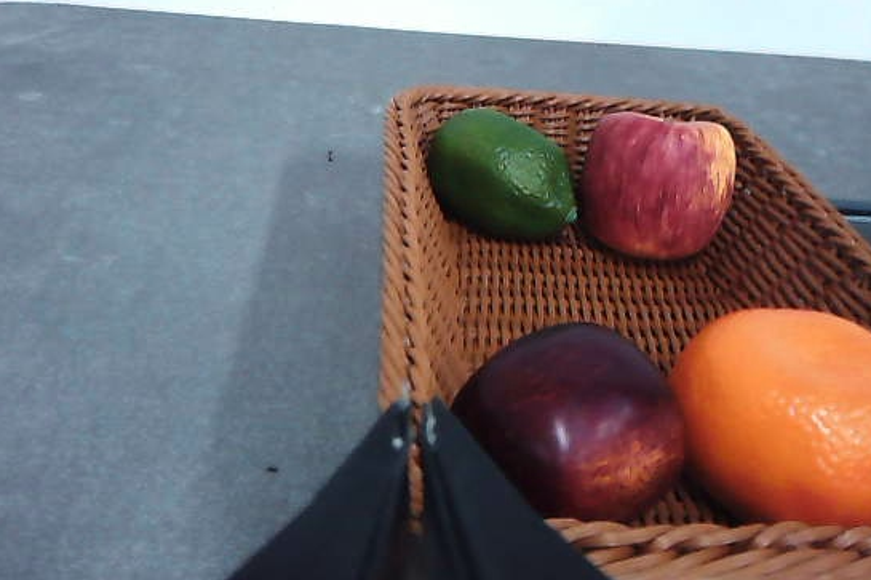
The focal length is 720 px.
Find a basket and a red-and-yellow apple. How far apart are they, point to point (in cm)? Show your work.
Basket: at (461, 293), depth: about 33.2 cm
Red-and-yellow apple: at (656, 178), depth: about 33.1 cm
Difference in the image plane: about 10.3 cm
Depth difference = 33.2 - 33.1 = 0.1 cm
Total distance = sqrt(difference in the image plane^2 + depth difference^2) = sqrt(10.3^2 + 0.1^2) = 10.3 cm
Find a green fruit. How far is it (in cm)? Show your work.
Position in the image: (501, 176)
Opposite edges: (432, 143), (576, 215)
Size in pixels = sqrt((576 - 432)^2 + (215 - 143)^2) = 161 px
Physical size: about 8.1 cm
Distance = focal length * physical size / size in pixels = 720 * 8.1 / 161 = 36.2 cm
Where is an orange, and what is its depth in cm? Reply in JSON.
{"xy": [795, 397], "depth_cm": 20.9}
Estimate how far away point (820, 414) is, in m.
0.205
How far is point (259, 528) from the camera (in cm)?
23.8
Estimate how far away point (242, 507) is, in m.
0.244
